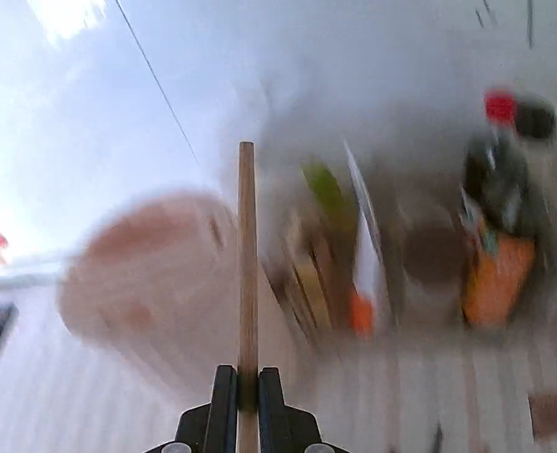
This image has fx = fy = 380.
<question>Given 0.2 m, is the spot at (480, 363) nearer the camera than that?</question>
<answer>no</answer>
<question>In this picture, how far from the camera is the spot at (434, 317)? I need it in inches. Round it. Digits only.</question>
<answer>14</answer>
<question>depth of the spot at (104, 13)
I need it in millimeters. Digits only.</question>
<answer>310</answer>
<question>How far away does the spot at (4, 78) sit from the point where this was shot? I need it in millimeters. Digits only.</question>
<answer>355</answer>
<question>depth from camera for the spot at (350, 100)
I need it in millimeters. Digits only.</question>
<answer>370</answer>
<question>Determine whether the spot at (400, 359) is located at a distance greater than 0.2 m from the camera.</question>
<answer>yes</answer>
